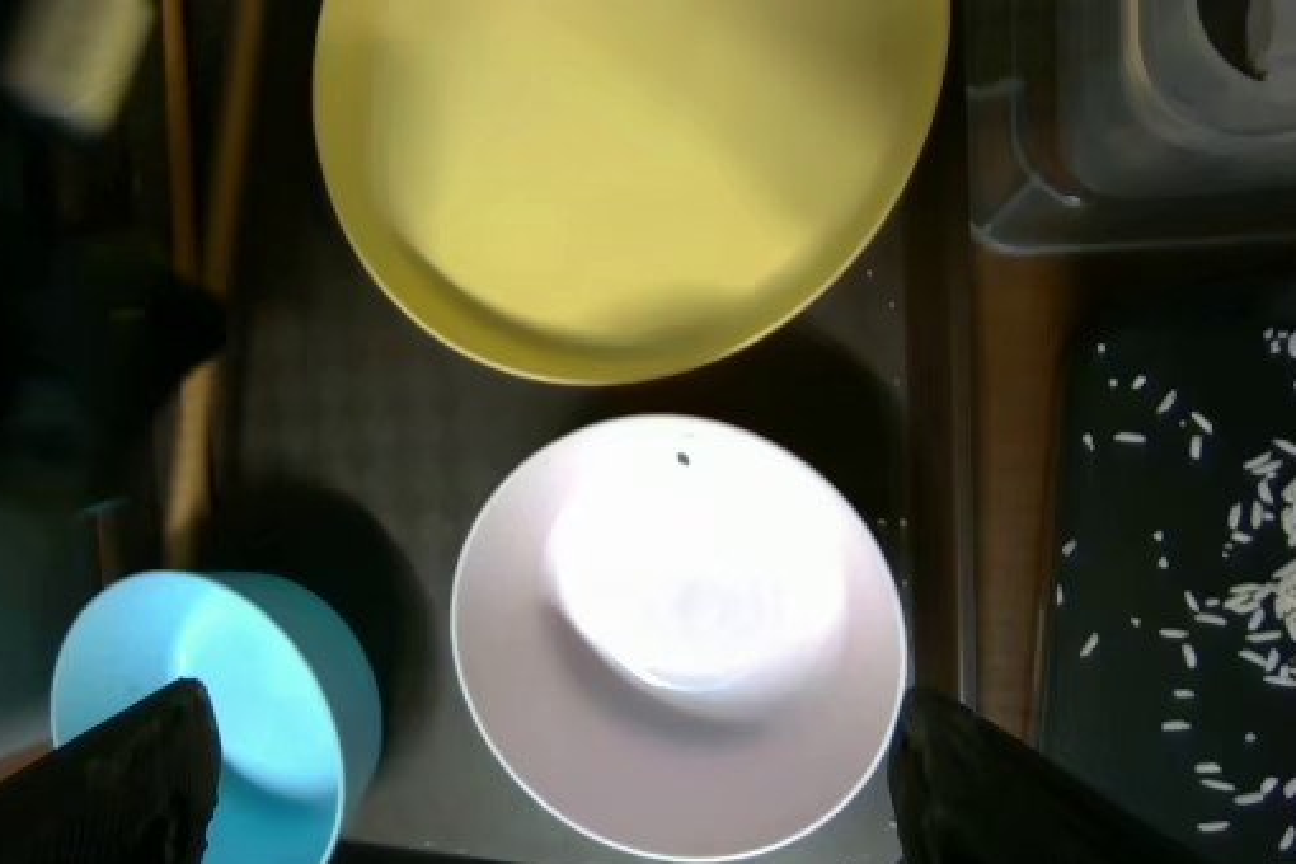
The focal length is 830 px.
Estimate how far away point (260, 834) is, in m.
0.30
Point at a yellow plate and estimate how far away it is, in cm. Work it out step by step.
Location: (616, 163)
Endpoints: (331, 191), (898, 191)
Size in pixels = 898 - 331 = 567 px
Actual size ≈ 17.0 cm
Depth = focal length × actual size / size in pixels = 830 × 17.0 / 567 = 24.9 cm
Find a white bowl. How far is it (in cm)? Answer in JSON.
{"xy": [679, 631], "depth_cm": 25.9}
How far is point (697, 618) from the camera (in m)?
0.26
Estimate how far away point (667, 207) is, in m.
0.25
